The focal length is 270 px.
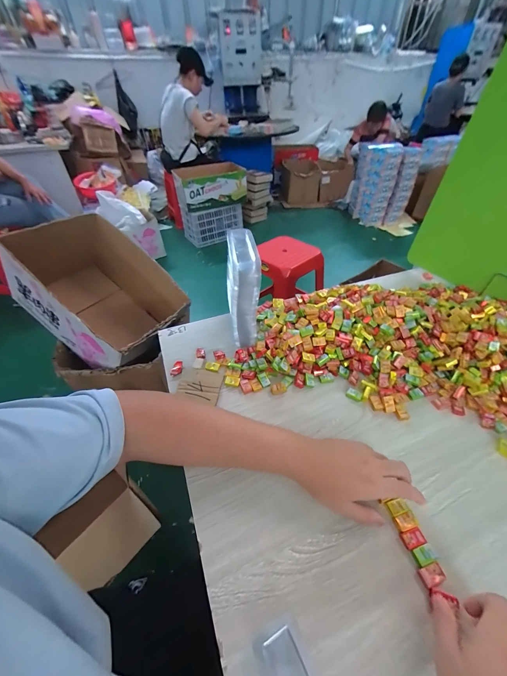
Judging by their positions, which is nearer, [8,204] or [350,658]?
[350,658]

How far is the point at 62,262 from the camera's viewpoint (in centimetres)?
109.0

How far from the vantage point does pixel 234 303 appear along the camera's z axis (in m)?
0.502

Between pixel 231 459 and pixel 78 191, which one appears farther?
pixel 78 191

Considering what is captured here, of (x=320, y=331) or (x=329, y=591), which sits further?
(x=320, y=331)

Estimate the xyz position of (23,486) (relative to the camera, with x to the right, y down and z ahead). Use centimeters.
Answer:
(-19.3, 12.5, 22.8)

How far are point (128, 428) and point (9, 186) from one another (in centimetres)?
200.5

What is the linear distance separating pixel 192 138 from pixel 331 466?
103.80 inches

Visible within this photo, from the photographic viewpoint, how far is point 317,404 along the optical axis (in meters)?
0.479

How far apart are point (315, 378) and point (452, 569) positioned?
0.304 meters

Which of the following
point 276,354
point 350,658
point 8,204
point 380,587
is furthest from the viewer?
point 8,204

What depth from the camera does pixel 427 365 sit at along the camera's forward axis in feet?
1.697

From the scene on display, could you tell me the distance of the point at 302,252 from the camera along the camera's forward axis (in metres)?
1.267

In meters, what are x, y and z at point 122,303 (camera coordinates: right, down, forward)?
(-0.601, -0.158, 1.238)

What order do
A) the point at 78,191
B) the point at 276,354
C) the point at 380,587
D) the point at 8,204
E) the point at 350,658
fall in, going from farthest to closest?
the point at 78,191, the point at 8,204, the point at 276,354, the point at 380,587, the point at 350,658

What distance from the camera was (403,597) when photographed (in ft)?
0.978

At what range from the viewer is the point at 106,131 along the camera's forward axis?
2169 millimetres

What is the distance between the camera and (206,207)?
222.5cm

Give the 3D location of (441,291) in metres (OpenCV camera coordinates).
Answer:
(0.461, -0.113, 0.652)

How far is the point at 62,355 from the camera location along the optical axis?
1087 mm

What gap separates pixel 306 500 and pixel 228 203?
2.370 metres

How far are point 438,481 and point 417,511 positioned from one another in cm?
5.8

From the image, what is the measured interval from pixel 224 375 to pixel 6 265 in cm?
88.4
